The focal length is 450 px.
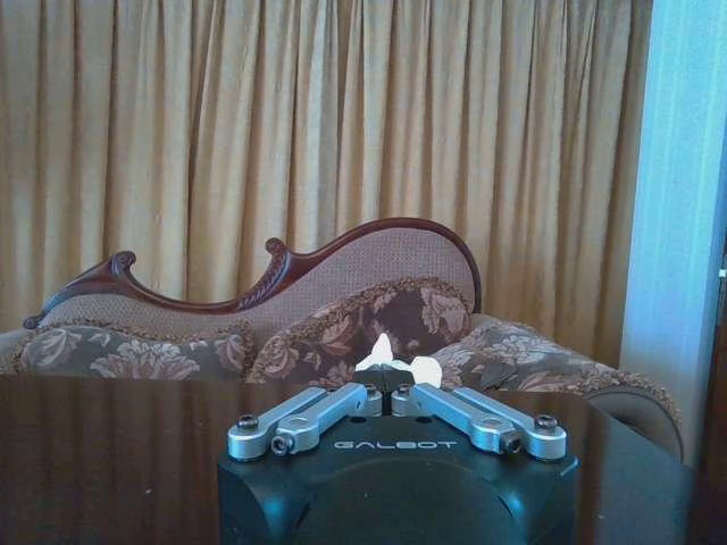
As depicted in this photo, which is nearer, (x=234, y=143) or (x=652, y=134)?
(x=652, y=134)

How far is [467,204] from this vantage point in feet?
7.532

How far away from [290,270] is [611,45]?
206.1cm

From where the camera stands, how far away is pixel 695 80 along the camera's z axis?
163.1 centimetres

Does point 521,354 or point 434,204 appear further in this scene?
point 434,204

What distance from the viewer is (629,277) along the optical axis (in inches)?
76.23

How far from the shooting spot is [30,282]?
7.056ft

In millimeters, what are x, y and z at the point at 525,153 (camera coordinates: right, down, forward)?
(872, -634, 2313)

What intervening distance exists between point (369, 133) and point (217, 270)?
1.023 metres

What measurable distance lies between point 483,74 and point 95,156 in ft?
6.400

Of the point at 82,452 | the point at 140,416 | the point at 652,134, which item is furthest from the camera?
the point at 652,134

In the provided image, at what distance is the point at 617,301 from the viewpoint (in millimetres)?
2407

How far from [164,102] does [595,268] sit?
7.747ft

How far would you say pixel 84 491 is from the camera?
12.07 inches

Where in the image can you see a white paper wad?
(383, 349)

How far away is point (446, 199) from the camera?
229.3cm

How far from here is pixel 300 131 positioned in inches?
85.65

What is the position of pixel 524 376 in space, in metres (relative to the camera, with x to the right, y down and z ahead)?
(0.392, 0.240, 1.048)
